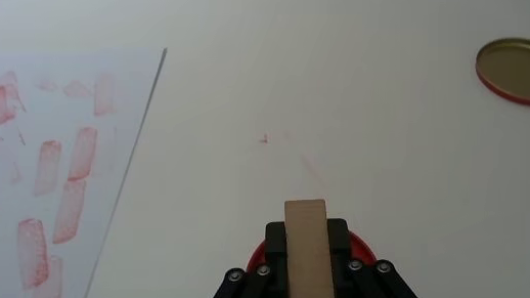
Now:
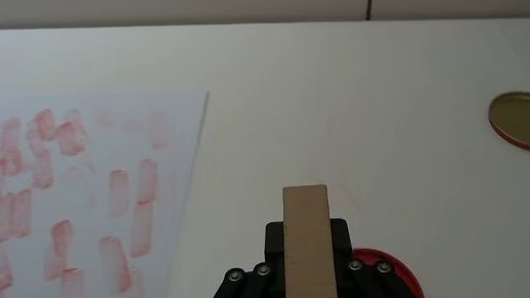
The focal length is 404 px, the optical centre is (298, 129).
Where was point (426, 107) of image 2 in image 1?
[400, 56]
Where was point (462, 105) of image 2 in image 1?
[442, 54]
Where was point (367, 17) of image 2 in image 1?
out of view
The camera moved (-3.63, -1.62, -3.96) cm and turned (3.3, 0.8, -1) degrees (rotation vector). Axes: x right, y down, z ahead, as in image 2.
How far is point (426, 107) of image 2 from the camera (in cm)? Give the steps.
Same point in image 1: (400, 56)
Lens distortion: small
Corrected for the turn = (400, 56) rotated by (-3.3, -0.8, 1) degrees = (394, 82)
Disparity in x = 394 − 426 = -32 px
Pixels from centre = 394 − 298 = 96 px
Depth = (focal length × move right − pixels from centre × move ahead) / disparity = (404 × (-3.63) − 96 × (-3.96)) / (-32) = (-1466.52 − (-380.16)) / (-32) = -1086.36 / (-32) = 33.9 cm
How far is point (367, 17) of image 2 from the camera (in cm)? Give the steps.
Same point in image 1: out of view, so can't triangulate
Depth ≈ 42.1 cm
